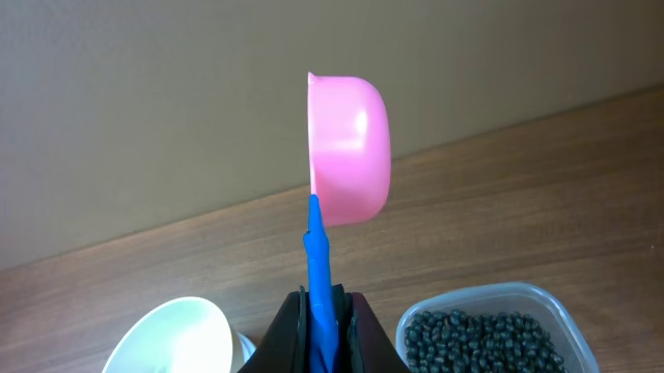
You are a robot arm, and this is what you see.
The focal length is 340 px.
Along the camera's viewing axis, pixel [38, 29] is 41.2 cm out.
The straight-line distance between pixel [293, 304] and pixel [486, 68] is 51.8 cm.
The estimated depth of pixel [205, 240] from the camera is 61.6 cm.
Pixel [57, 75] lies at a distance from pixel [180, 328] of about 38.0 cm.
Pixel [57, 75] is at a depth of 45.3 cm.
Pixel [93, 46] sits 43.0 cm from the camera.
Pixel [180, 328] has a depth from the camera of 42.3 cm.
